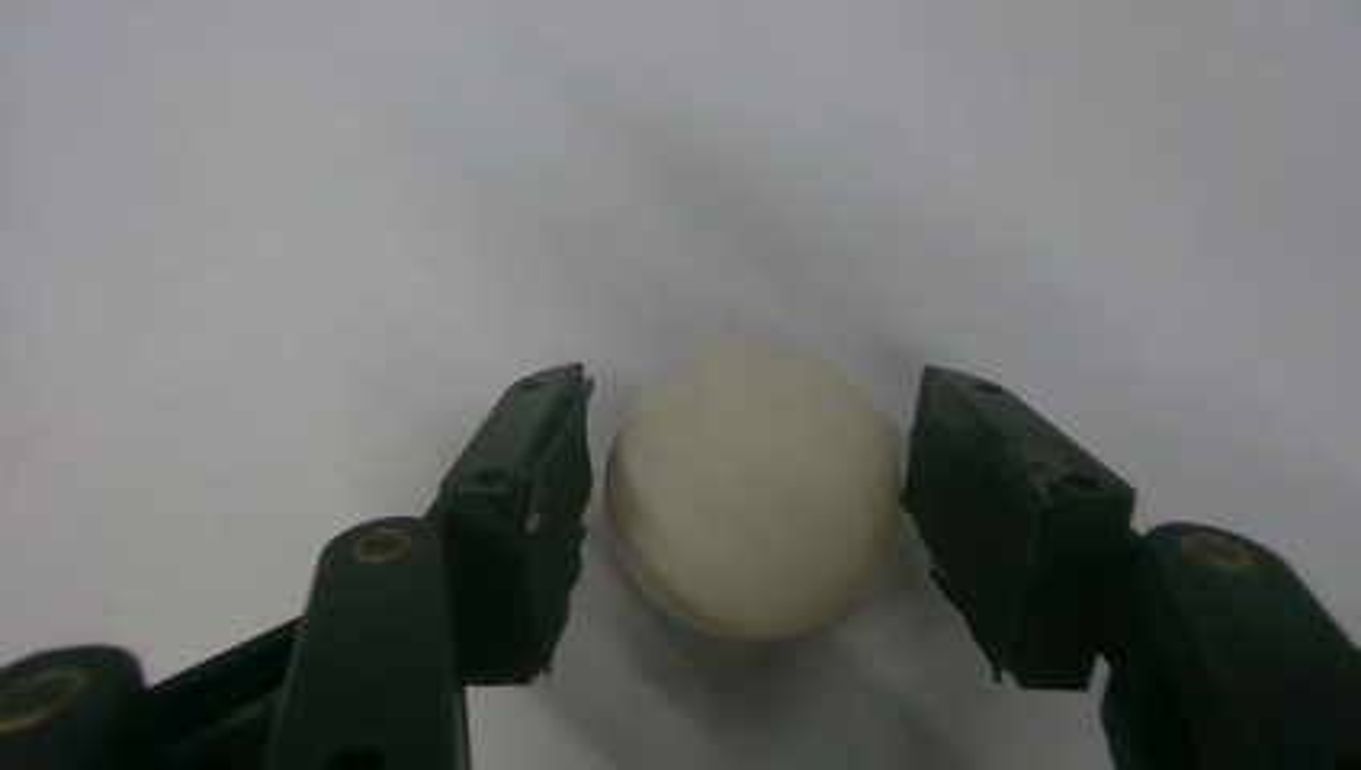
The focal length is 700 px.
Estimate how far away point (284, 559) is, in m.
0.112
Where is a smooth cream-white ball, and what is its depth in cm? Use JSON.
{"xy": [752, 457], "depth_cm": 7.7}
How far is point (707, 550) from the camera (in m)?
0.087
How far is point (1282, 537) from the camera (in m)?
0.116
